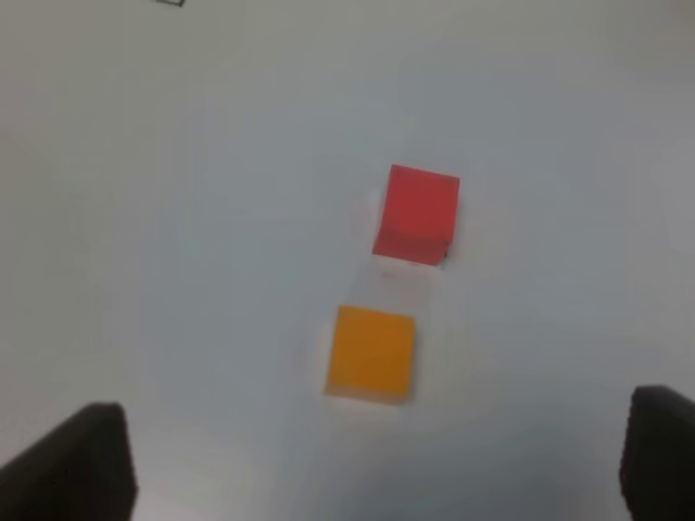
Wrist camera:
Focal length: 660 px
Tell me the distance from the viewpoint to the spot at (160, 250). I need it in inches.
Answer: About 15 inches from the camera.
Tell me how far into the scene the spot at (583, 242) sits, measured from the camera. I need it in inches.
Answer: Close to 16 inches.
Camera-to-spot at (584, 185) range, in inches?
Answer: The depth is 17 inches.
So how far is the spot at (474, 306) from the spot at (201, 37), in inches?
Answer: About 10 inches apart.
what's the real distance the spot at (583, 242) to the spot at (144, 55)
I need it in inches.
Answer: Best guess: 12 inches.
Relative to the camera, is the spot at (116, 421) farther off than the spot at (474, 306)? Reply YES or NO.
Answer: NO
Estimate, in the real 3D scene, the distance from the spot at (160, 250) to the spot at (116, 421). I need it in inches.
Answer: I'd say 11 inches.
